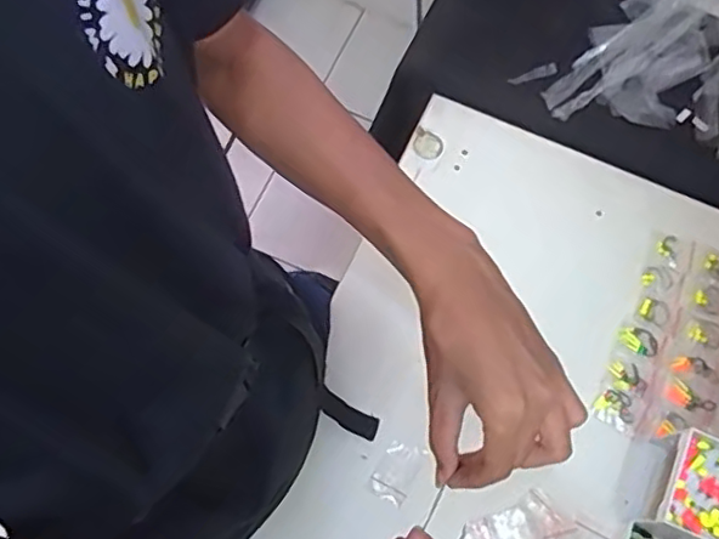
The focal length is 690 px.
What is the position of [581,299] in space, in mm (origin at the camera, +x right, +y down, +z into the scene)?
(242, 33, 755)

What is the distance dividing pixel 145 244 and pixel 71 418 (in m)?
0.09

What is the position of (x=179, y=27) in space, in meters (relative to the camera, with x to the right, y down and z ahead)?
(-0.090, -0.121, 0.352)

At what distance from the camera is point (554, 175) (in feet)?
2.63

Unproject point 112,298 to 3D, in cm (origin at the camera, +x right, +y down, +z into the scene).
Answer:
(-10.8, 1.3, 30.5)

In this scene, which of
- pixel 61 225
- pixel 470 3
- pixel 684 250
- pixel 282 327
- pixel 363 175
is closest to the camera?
pixel 61 225

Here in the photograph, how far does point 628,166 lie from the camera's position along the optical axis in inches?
31.69

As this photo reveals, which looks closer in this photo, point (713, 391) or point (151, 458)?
point (151, 458)

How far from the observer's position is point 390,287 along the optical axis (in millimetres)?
763

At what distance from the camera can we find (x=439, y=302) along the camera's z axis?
15.98 inches

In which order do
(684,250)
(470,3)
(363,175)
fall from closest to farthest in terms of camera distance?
(363,175), (684,250), (470,3)

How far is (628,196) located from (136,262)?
0.64 metres

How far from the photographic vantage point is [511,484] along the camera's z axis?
2.266 feet

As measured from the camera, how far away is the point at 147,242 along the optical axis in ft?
1.06

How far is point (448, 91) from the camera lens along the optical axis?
0.82 m

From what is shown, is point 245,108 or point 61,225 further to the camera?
point 245,108

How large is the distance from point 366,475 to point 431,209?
13.88 inches

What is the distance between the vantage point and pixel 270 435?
1.741ft

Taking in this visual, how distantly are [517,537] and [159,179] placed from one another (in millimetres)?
521

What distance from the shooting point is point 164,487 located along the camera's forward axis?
0.43m

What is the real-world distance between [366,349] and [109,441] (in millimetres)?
411

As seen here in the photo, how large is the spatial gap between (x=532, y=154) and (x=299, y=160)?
425 millimetres

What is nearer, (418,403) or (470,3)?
(418,403)
